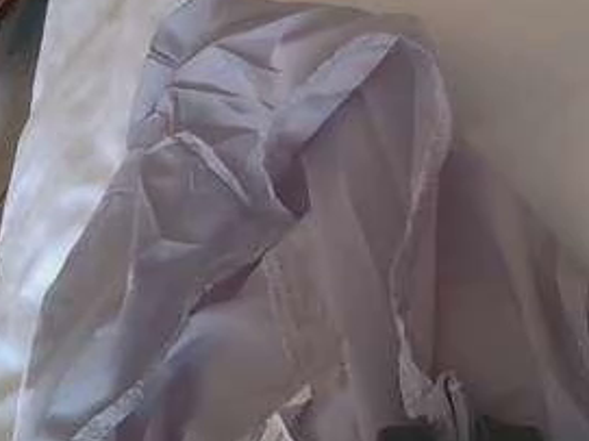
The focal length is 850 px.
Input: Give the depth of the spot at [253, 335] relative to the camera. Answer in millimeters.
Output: Approximately 350 millimeters.
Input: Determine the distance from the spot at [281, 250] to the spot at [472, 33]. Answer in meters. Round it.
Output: Approximately 0.12 meters.
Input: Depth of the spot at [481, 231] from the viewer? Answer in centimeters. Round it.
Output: Approximately 27 centimeters.
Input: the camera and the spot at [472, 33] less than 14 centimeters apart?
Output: No.
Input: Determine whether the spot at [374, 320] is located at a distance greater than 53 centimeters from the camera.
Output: No.
